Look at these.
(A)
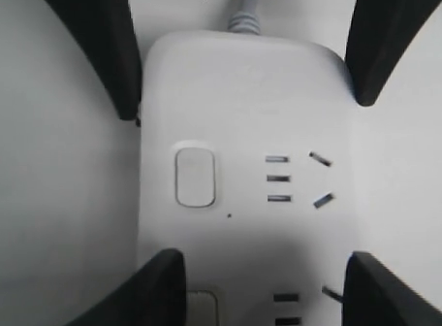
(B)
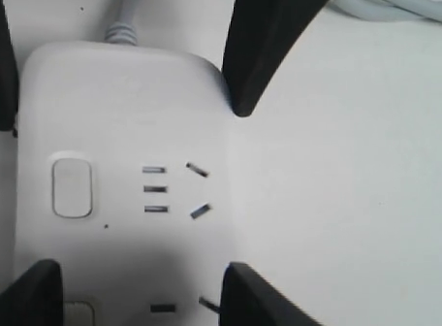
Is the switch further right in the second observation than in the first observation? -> no
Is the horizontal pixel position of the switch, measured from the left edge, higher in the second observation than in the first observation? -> no
